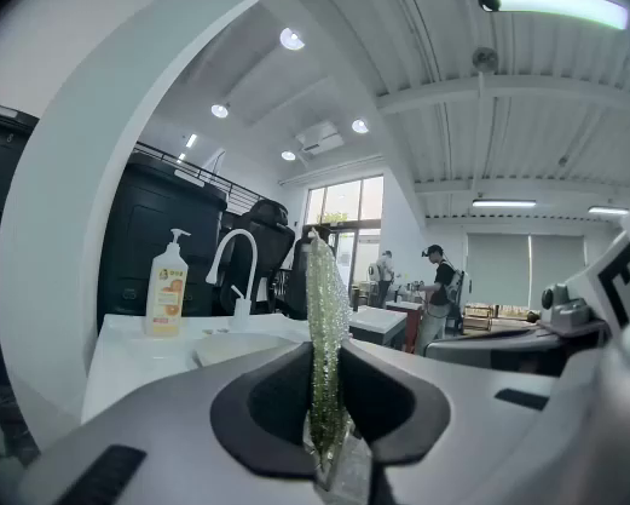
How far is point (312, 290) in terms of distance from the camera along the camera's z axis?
11.0cm

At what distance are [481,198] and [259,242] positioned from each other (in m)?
4.227

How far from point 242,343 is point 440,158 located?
10.845 feet

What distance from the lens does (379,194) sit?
538.3 cm

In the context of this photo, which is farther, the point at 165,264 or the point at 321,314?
the point at 165,264

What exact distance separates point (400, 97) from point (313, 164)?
491.5 centimetres

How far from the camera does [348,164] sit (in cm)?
516.5

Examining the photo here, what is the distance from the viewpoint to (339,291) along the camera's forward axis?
112mm

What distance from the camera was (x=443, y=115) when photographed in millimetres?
1503

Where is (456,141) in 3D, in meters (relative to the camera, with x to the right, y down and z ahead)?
(1.879, -1.521, 1.839)

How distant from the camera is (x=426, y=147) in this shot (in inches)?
85.74

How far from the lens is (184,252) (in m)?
0.649

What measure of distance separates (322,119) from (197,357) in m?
5.296

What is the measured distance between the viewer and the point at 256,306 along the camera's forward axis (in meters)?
1.084

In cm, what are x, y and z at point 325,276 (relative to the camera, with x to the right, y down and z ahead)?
(0.7, 1.5, 11.2)

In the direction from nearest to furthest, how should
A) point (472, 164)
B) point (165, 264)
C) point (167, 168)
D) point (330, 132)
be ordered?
point (165, 264), point (167, 168), point (472, 164), point (330, 132)

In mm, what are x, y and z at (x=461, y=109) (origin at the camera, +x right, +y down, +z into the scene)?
(1605, -1619, 1371)

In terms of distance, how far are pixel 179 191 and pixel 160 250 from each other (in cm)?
22.9

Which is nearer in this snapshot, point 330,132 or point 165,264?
point 165,264

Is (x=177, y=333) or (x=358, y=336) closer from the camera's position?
(x=177, y=333)

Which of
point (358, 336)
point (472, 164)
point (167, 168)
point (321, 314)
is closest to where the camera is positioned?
point (321, 314)

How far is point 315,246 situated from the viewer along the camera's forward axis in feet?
0.397

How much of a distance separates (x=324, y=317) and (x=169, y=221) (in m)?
0.749
